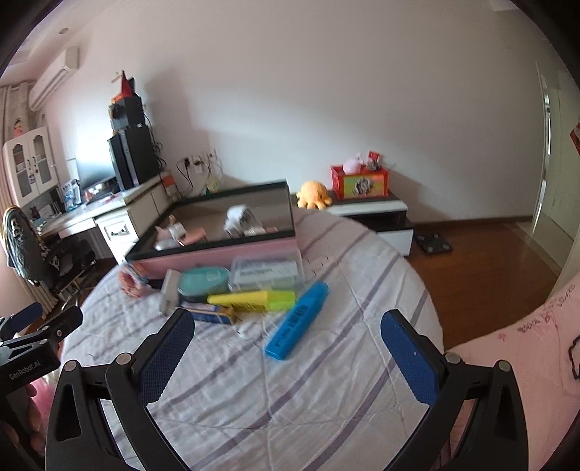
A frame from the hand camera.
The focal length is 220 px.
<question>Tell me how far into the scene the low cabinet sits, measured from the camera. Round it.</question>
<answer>114 cm</answer>
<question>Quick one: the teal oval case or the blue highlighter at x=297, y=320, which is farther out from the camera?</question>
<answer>the teal oval case</answer>
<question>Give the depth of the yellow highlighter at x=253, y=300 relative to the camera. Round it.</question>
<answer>24 cm</answer>
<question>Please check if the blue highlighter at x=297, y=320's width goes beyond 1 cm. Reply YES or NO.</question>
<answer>YES</answer>
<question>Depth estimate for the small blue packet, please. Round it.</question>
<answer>24 cm</answer>
